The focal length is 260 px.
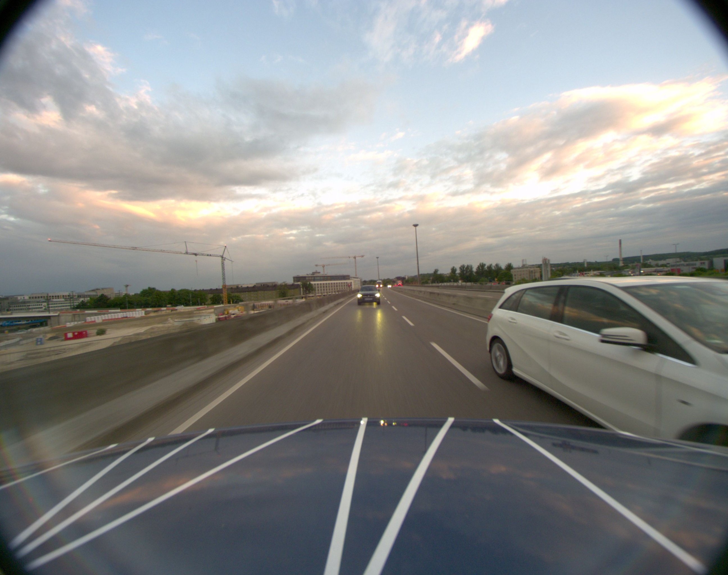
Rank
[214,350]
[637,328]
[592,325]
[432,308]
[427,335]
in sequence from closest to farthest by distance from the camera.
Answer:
1. [637,328]
2. [592,325]
3. [214,350]
4. [427,335]
5. [432,308]

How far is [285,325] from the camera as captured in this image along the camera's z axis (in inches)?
393

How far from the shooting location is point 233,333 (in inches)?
249

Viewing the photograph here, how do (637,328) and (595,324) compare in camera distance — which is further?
(595,324)

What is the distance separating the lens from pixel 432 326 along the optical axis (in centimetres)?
1032

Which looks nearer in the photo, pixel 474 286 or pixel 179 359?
pixel 179 359

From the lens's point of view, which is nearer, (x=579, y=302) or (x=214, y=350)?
(x=579, y=302)

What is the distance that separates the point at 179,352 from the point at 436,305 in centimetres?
1703

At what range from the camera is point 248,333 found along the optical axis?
23.1 feet

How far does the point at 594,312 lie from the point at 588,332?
1007mm

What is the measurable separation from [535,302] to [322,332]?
728cm

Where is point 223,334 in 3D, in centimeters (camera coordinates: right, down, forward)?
(-329, 102, 590)

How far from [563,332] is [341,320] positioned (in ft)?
32.0

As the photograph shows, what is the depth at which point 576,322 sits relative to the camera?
4124 millimetres

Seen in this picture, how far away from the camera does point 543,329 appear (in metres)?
3.14

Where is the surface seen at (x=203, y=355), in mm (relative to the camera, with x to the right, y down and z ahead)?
(-3232, 1290, 5090)

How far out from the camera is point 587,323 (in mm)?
3928

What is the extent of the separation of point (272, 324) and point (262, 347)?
218 centimetres

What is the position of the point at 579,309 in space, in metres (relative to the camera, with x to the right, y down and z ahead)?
(2.95, 0.26, 3.52)

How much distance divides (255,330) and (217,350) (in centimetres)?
193

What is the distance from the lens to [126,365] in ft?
11.7

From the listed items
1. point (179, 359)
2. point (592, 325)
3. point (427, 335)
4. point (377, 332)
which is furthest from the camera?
point (377, 332)

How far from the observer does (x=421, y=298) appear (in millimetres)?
26297
